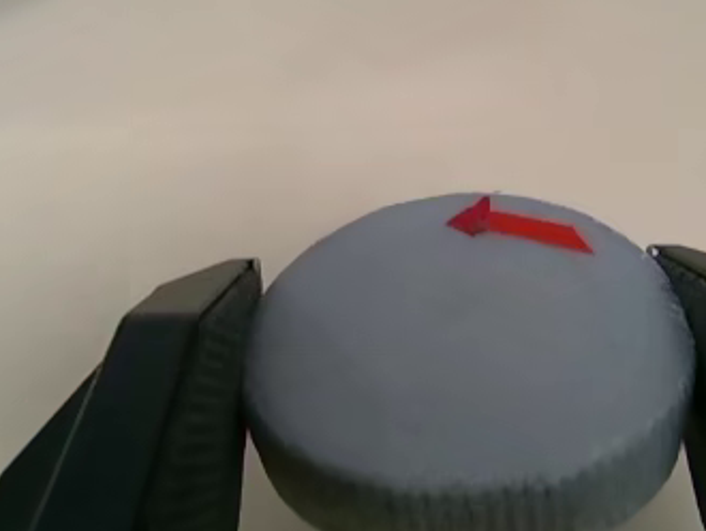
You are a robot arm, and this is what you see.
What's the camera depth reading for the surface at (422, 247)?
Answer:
3.8 in
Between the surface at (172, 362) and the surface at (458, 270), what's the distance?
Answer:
1.4 in
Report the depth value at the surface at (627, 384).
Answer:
3.1 in
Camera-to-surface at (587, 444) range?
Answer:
2.9 in
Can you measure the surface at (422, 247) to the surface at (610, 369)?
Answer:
1.1 in
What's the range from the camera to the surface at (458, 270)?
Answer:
3.6 in
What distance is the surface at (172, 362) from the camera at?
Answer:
2.8 in
